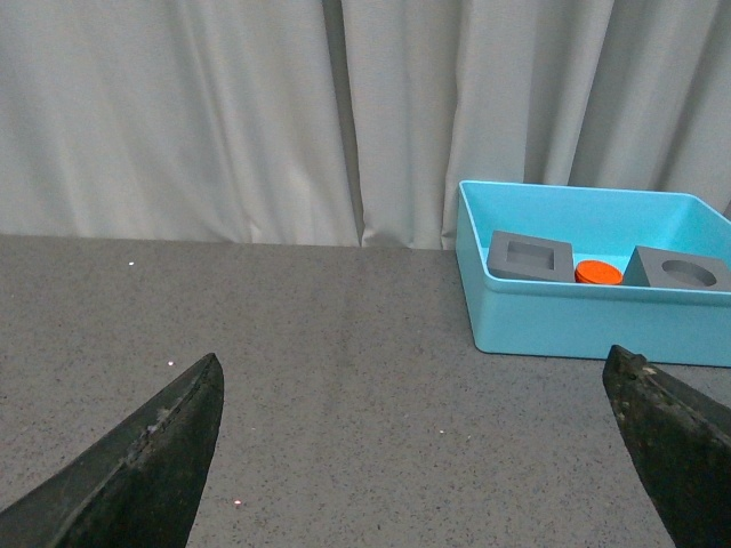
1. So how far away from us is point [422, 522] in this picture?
Around 338 mm
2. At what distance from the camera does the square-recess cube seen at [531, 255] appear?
Around 510 mm
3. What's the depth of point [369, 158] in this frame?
Around 581 mm
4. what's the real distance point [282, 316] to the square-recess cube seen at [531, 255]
Around 293 mm
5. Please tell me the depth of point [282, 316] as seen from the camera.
Around 535 mm
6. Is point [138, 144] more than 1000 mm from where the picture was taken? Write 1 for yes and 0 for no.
0
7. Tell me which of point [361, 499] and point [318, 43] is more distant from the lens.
Point [318, 43]
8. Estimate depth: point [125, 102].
Around 561 mm
